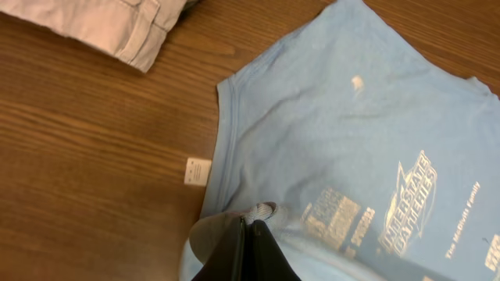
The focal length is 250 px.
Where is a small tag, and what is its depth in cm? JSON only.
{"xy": [198, 166], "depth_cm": 26.0}
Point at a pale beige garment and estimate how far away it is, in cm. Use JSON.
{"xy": [123, 26], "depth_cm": 18.4}
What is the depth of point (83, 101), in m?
0.244
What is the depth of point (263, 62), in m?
0.276
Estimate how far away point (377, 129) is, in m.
0.295
